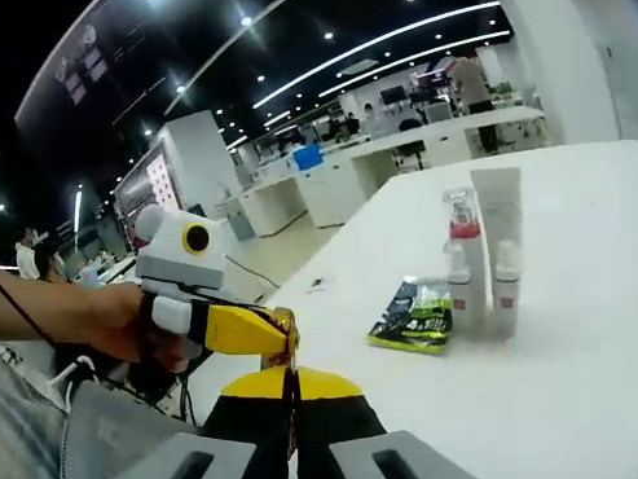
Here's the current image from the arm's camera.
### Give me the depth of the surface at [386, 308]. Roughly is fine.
41 cm.

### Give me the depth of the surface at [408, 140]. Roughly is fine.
240 cm.

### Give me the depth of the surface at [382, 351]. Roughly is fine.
33 cm.

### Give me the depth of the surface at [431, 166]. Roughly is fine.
222 cm.

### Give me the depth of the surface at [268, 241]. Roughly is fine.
365 cm.

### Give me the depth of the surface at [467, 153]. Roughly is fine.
202 cm.

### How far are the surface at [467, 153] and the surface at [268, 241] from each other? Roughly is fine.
266 cm.

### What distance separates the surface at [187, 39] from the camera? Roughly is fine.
237 cm.

